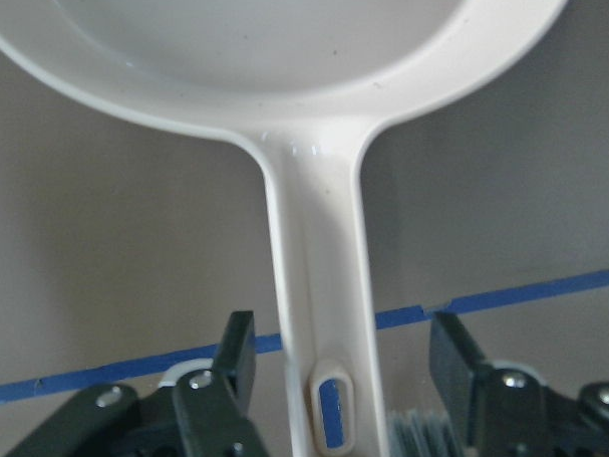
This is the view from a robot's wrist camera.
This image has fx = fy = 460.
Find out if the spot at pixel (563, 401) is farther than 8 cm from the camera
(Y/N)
Y

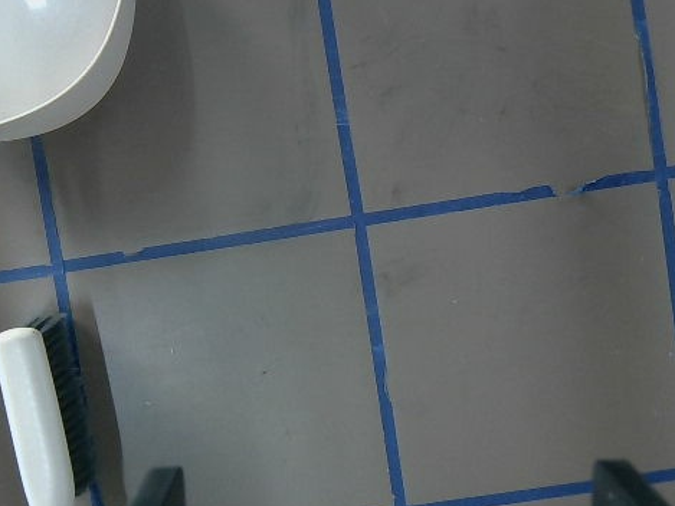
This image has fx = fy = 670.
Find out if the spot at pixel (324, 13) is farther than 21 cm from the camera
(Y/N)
Y

